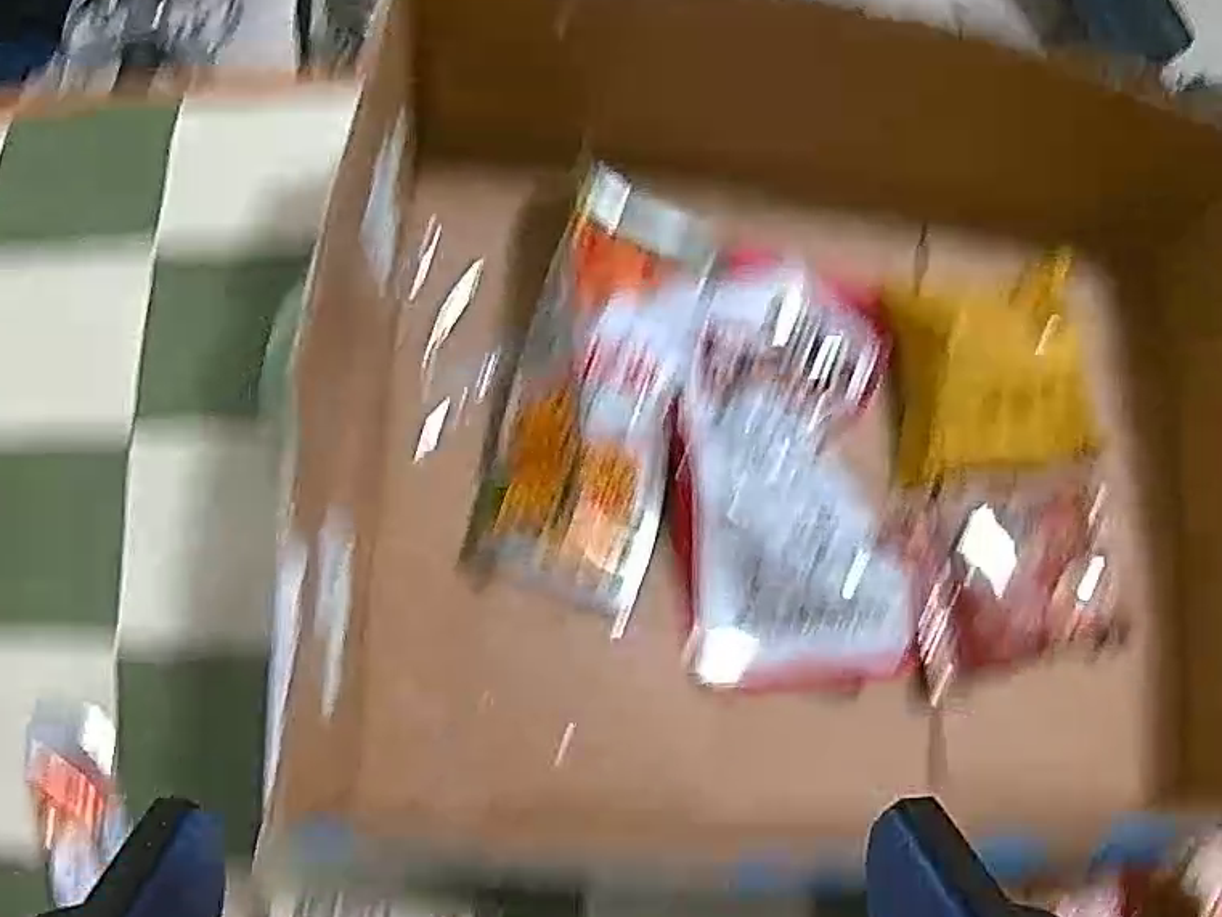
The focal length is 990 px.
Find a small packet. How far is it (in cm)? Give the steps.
Position in the image: (574, 497)
Edges: (514, 376), (670, 414)
Apparent span = √((670 − 514)² + (414 − 376)²) = 161 px
Physical span ≈ 5.3 cm
Depth = focal length × physical span ÷ apparent span = 990 × 5.3 ÷ 161 = 32.6 cm
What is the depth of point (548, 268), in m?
0.34
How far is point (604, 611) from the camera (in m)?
0.32
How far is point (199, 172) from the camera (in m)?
0.35
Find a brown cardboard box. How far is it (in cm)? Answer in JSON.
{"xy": [466, 721], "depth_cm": 31.0}
